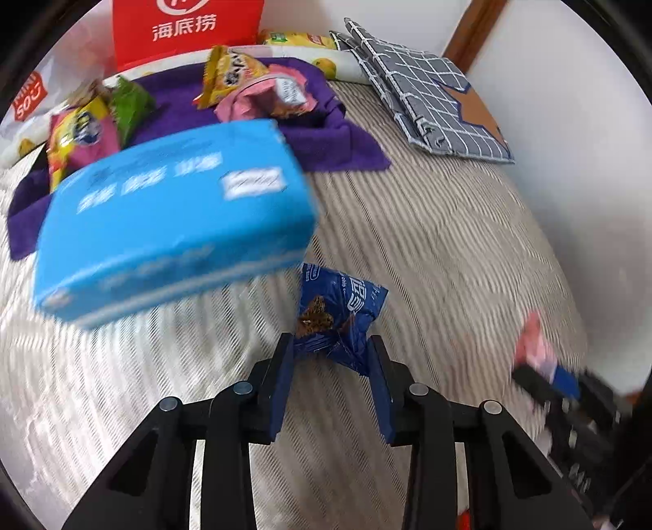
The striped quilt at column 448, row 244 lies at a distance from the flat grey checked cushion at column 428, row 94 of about 268 millimetres.
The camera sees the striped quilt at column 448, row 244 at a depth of 202 millimetres.
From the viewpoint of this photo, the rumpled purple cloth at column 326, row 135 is 167 millimetres away.
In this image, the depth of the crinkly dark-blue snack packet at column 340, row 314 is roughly 130 millimetres.
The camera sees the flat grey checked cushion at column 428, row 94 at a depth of 286 millimetres.
